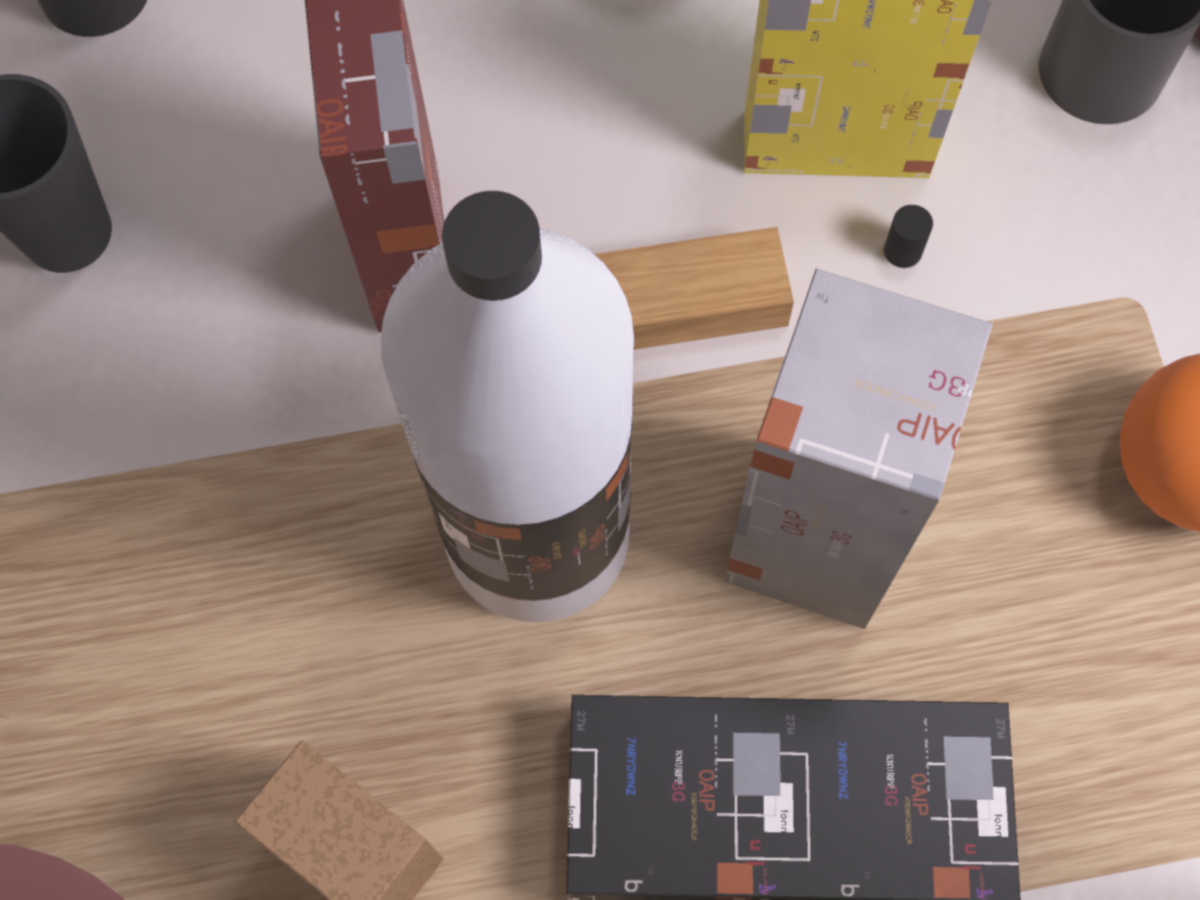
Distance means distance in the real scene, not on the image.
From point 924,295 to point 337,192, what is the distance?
30.8 cm

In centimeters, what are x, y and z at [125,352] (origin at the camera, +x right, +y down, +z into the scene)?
(-23.6, -4.9, 83.9)

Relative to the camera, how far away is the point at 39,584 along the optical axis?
799 mm

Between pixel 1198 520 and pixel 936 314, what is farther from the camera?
pixel 1198 520

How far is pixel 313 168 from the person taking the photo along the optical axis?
2.866 feet

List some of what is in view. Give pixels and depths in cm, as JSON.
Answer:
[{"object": "cup", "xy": [61, 200], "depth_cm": 78.7}, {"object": "bottle", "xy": [517, 406], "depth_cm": 55.7}]

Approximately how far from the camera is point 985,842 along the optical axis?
2.356 feet

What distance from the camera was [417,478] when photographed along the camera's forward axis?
81.5 cm

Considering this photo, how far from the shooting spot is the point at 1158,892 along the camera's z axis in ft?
2.449

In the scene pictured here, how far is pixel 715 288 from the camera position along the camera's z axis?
816 millimetres

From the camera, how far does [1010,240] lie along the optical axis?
0.855m

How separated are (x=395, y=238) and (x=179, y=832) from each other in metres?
0.284

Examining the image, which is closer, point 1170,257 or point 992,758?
point 992,758

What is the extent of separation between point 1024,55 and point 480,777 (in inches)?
18.53

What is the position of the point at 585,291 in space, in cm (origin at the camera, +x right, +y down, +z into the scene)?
(-0.5, -5.3, 55.9)

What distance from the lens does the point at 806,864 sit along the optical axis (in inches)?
28.18

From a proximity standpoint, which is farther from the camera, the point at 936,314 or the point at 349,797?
the point at 349,797

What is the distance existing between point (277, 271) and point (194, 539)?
5.70 inches
